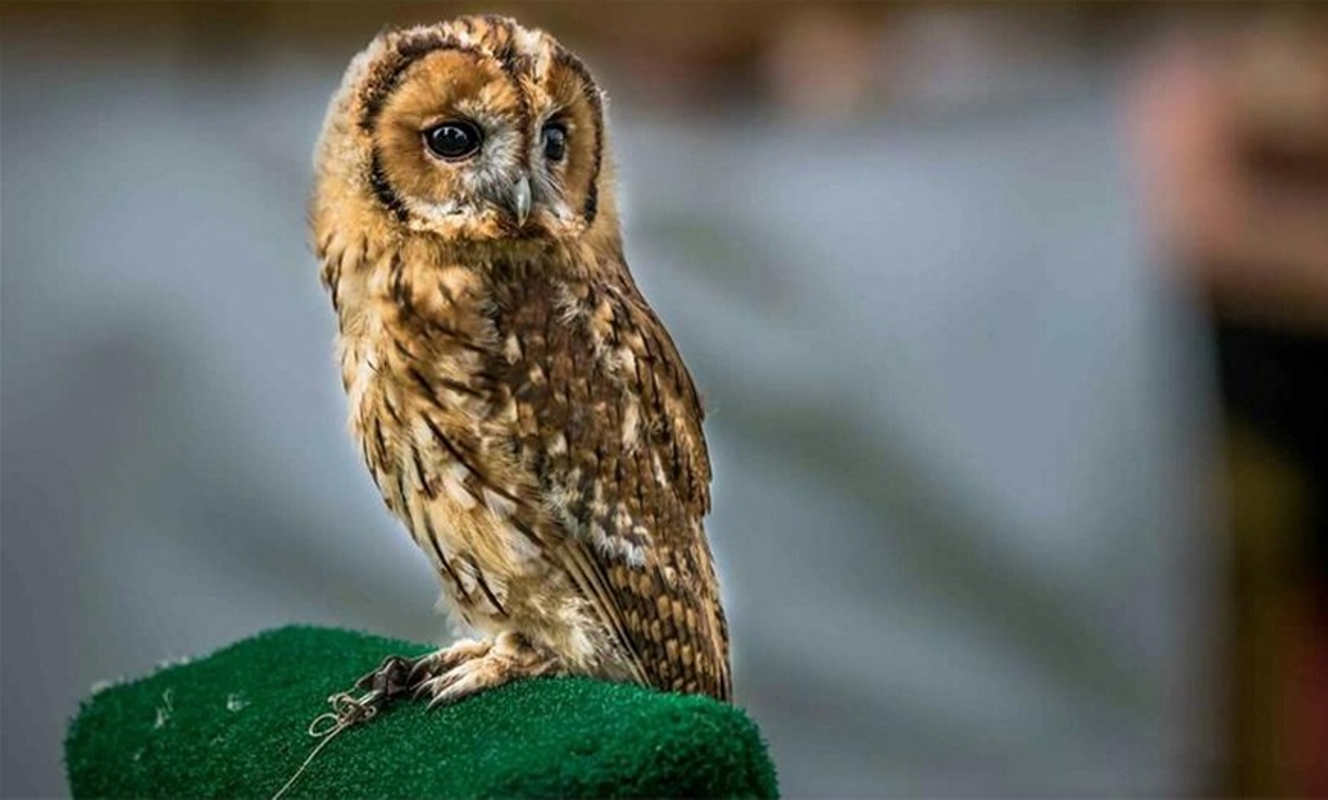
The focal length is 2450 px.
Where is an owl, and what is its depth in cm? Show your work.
Pixel: (512, 365)
Edge pixels: (414, 29), (609, 677)
Span in pixels = √((609 − 414)² + (677 − 29)²) = 677 px
True span ≈ 32.0 cm
Distance = focal length × true span / span in pixels = 2450 × 32.0 / 677 = 115.8 cm
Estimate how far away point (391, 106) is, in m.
1.08
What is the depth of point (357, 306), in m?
1.16
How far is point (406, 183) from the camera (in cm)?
109.9
